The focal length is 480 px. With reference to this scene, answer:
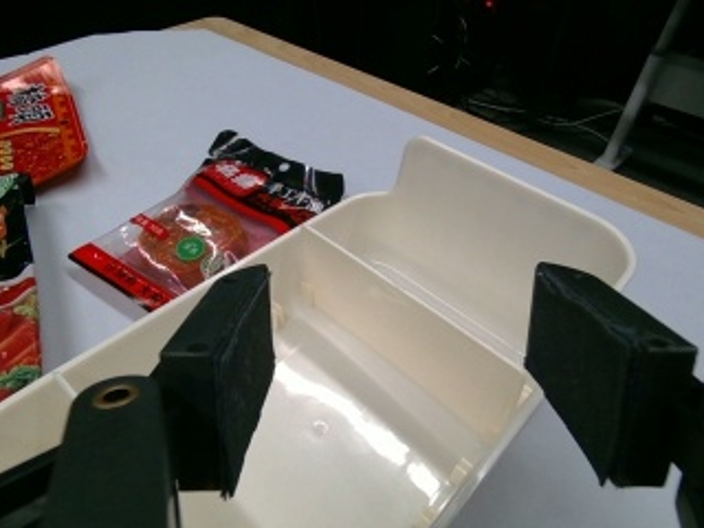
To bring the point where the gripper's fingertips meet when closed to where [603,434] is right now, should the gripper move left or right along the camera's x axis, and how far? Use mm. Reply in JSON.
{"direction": "right", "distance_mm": 29}

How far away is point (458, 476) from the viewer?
205 millimetres

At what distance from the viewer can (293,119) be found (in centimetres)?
43.4

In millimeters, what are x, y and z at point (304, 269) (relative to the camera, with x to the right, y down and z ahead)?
(-25, 3, 260)

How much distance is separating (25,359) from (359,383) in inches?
6.04

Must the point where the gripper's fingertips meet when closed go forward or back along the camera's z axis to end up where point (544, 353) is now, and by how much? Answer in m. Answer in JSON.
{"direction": "back", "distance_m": 0.019}

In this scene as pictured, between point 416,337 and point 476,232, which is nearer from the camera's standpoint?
point 416,337

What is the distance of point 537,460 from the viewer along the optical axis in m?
0.219

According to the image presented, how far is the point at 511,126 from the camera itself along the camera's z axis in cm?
178.3

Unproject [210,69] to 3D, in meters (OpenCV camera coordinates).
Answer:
(-0.149, -0.205, 0.504)

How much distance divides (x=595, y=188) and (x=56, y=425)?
1.309ft

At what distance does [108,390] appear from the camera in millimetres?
66

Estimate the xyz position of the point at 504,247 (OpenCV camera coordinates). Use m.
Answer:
(0.076, -0.008, 0.235)

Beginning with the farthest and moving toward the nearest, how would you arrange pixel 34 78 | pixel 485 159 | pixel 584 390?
pixel 34 78 → pixel 485 159 → pixel 584 390

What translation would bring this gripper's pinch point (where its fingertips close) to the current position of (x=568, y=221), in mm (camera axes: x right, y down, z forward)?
(84, -25, 96)

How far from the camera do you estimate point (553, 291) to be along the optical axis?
9.0 cm

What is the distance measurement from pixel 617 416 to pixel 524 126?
1.907m

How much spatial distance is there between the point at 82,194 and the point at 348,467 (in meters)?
0.274

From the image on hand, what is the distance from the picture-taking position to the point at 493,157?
405 millimetres

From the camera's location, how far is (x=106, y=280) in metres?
0.273

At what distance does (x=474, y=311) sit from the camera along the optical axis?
267mm

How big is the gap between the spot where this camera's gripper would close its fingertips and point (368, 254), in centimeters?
18.2

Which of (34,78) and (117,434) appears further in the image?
(34,78)

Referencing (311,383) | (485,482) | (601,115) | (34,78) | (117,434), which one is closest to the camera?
(117,434)

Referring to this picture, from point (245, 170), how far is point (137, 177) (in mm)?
85

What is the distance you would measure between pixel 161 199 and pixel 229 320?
297 millimetres

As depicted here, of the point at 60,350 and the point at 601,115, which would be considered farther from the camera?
the point at 601,115
